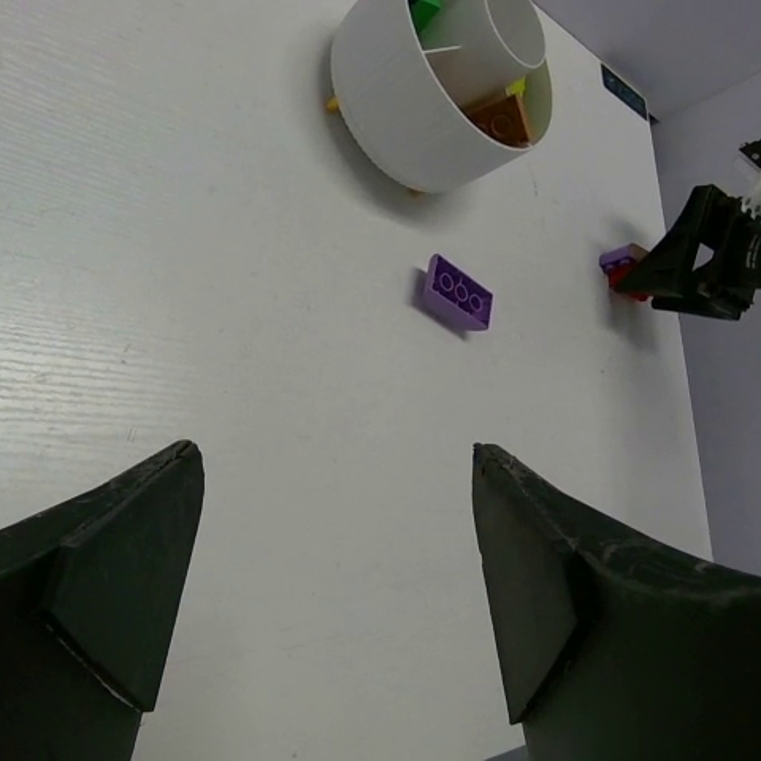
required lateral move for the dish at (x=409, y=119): right
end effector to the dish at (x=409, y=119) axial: 0.294 m
